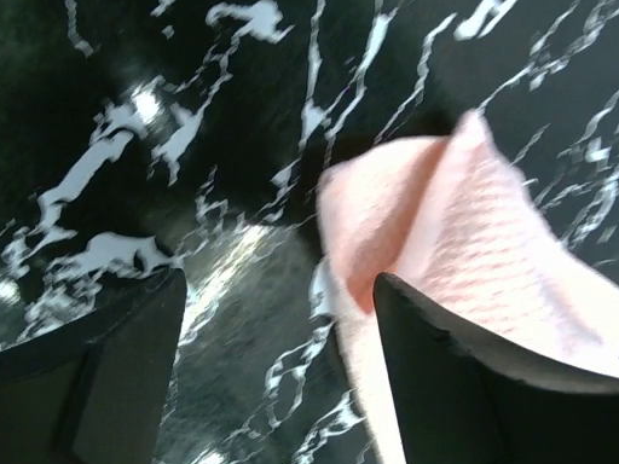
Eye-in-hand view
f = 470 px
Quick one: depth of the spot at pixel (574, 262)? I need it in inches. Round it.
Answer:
10 inches
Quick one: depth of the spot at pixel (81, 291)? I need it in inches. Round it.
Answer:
5 inches
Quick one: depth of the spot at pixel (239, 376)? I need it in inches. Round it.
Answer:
7 inches
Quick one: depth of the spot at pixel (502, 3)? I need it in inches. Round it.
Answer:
6 inches
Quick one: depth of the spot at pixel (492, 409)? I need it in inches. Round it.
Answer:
3 inches
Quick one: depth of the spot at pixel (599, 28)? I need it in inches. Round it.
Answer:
8 inches
